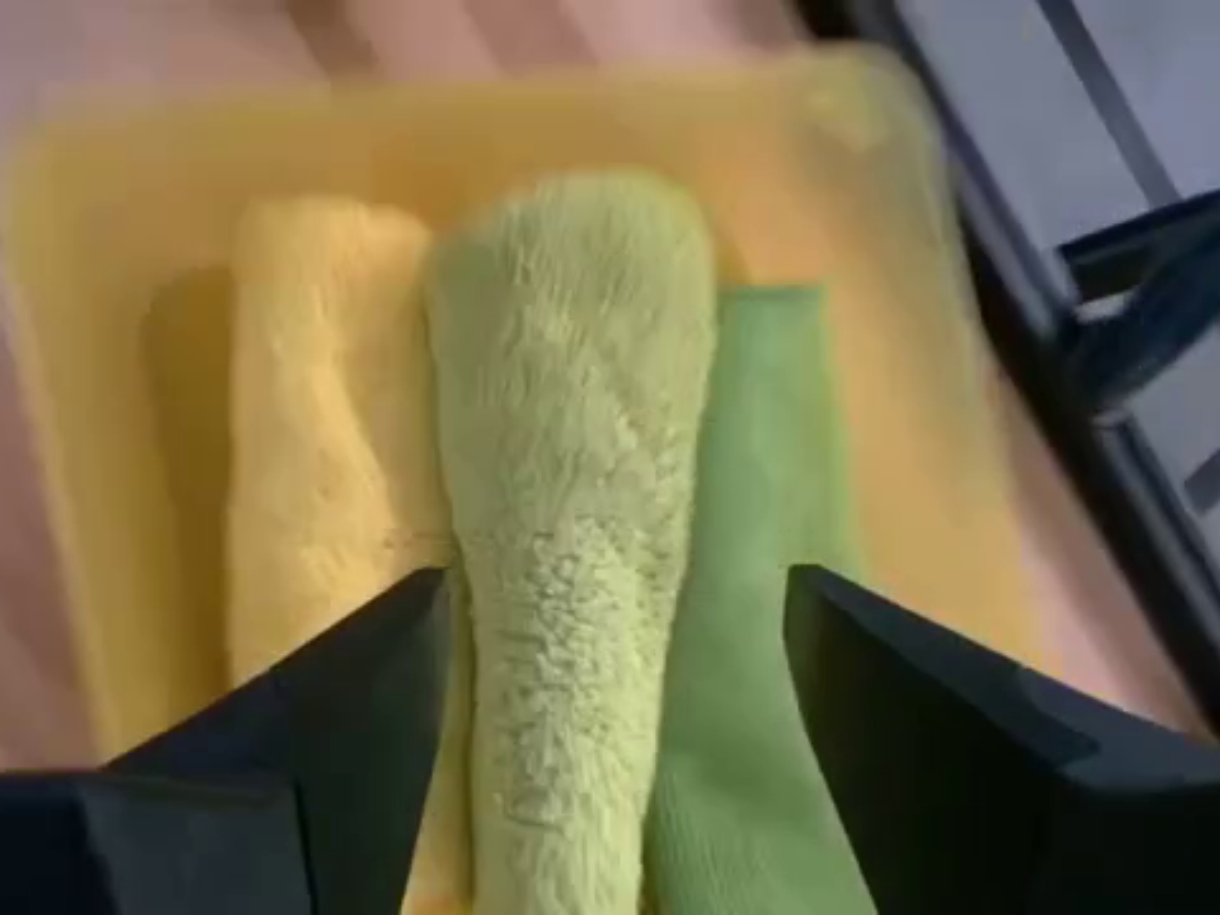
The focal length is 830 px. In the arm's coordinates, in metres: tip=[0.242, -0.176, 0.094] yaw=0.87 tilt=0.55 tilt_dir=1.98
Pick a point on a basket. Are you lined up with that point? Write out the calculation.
Basket: at (102, 176)
Going straight down, the gripper lands at: (526, 590)
Error right in the image: about -0.088 m
Error up in the image: about 0.089 m
Image right, in the arm's axes = (cos(yaw), sin(yaw)) = (cos(0.87), sin(0.87)) = (0.645, 0.764)
Image up, in the arm's axes = (-sin(yaw), cos(yaw)) = (-0.764, 0.645)
Move = error right * image right + error up * image up = -0.088 * (0.645, 0.764) + 0.089 * (-0.764, 0.645) = (-0.125, -0.010) m
Target = tip + move = (0.242, -0.176) + (-0.125, -0.010) = (0.117, -0.186) m
Length of the move = sqrt((-0.125)^2 + (-0.010)^2) = 0.125 m
Lined up (within 0.02 m)? 0.125 >= 0.02, so no
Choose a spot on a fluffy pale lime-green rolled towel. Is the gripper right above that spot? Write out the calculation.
Fluffy pale lime-green rolled towel: at (573, 382)
Going straight down, the gripper lands at: (526, 590)
Error right in the image: about 0.008 m
Error up in the image: about 0.040 m
Image right, in the arm's axes = (cos(yaw), sin(yaw)) = (cos(0.87), sin(0.87)) = (0.645, 0.764)
Image up, in the arm's axes = (-sin(yaw), cos(yaw)) = (-0.764, 0.645)
Move = error right * image right + error up * image up = 0.008 * (0.645, 0.764) + 0.040 * (-0.764, 0.645) = (-0.025, 0.032) m
Target = tip + move = (0.242, -0.176) + (-0.025, 0.032) = (0.217, -0.144) m
Length of the move = sqrt((-0.025)^2 + 0.032^2) = 0.041 m
Lined up (within 0.02 m)? 0.041 >= 0.02, so no
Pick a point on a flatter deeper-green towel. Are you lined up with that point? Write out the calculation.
Flatter deeper-green towel: at (776, 509)
Going straight down, the gripper lands at: (526, 590)
Error right in the image: about 0.060 m
Error up in the image: about 0.018 m
Image right, in the arm's axes = (cos(yaw), sin(yaw)) = (cos(0.87), sin(0.87)) = (0.645, 0.764)
Image up, in the arm's axes = (-sin(yaw), cos(yaw)) = (-0.764, 0.645)
Move = error right * image right + error up * image up = 0.060 * (0.645, 0.764) + 0.018 * (-0.764, 0.645) = (0.025, 0.057) m
Target = tip + move = (0.242, -0.176) + (0.025, 0.057) = (0.267, -0.119) m
Length of the move = sqrt(0.025^2 + 0.057^2) = 0.062 m
Lined up (within 0.02 m)? 0.062 >= 0.02, so no
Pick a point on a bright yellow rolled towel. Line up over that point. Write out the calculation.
Bright yellow rolled towel: at (318, 435)
Going straight down, the gripper lands at: (526, 590)
Error right in the image: about -0.039 m
Error up in the image: about 0.030 m
Image right, in the arm's axes = (cos(yaw), sin(yaw)) = (cos(0.87), sin(0.87)) = (0.645, 0.764)
Image up, in the arm's axes = (-sin(yaw), cos(yaw)) = (-0.764, 0.645)
Move = error right * image right + error up * image up = -0.039 * (0.645, 0.764) + 0.030 * (-0.764, 0.645) = (-0.048, -0.010) m
Target = tip + move = (0.242, -0.176) + (-0.048, -0.010) = (0.194, -0.186) m
Length of the move = sqrt((-0.048)^2 + (-0.010)^2) = 0.049 m
Lined up before moving (within 0.02 m)? 0.049 >= 0.02, so no
